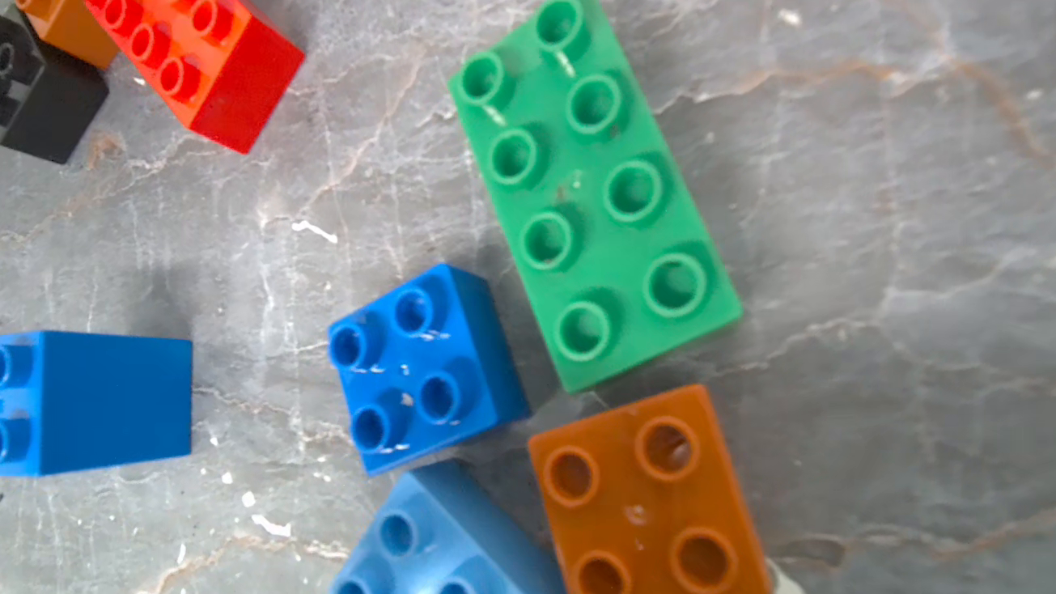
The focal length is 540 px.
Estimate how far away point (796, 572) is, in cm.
9.7
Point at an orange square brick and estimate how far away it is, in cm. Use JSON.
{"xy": [660, 550], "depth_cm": 8.7}
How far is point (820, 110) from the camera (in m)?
0.100
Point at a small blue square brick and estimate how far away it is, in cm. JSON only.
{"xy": [417, 351], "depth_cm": 11.0}
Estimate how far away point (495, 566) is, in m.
0.100
